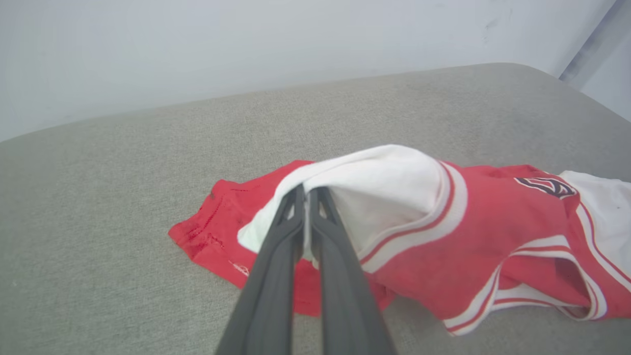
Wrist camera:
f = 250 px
Estimate the distance between the camera and the surface at <379, 79>. I need it in cm. A rough figure will do.
Answer:
46
Estimate the distance between the camera and the surface at <289, 35>. I need it in cm. A rough figure will do.
Answer:
54
Estimate the distance between the camera and the surface at <56, 128>. I need it in cm. A rough figure will do.
Answer:
36
Estimate the distance between the camera and the surface at <92, 131>. I need it in cm. A rough figure will do.
Answer:
35
